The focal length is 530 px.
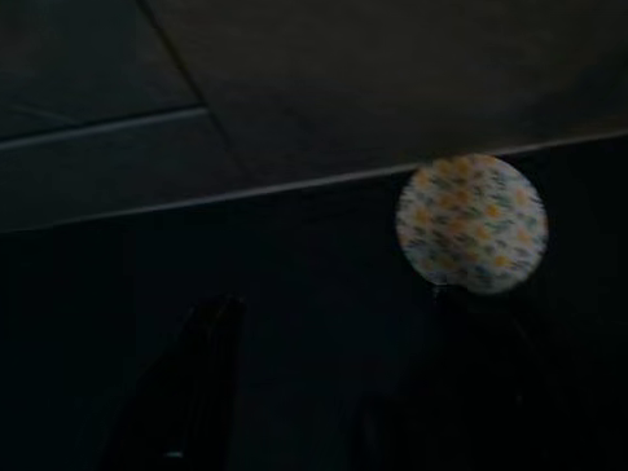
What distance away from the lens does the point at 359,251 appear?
0.701m

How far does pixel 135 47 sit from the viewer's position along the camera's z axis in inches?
11.49

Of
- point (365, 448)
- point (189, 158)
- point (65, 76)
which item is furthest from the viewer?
point (365, 448)

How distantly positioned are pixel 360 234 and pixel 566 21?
40.7 cm

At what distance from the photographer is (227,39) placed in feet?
0.976

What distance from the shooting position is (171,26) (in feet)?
0.907

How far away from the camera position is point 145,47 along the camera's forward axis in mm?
293

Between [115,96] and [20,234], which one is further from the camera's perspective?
[20,234]

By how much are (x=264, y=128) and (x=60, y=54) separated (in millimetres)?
187

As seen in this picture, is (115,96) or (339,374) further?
(339,374)

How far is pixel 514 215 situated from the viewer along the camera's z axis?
2.261ft

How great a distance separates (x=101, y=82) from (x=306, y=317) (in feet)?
1.448

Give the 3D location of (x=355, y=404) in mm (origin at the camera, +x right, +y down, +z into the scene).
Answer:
(54, 214, 679)

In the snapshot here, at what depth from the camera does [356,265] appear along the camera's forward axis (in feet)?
2.293

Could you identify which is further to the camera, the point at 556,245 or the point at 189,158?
the point at 556,245

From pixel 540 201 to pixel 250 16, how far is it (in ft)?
1.759

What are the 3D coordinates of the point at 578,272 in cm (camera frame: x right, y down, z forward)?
(34.0, 4.7, 67.7)

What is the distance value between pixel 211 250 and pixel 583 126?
481mm

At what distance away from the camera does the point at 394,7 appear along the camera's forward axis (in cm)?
28.9

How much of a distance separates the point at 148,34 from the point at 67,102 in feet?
0.334

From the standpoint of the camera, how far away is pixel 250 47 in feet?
1.014

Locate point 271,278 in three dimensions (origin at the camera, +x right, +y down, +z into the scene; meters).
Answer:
(-0.056, 0.057, 0.705)

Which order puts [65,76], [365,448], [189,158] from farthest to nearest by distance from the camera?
[365,448] > [189,158] > [65,76]
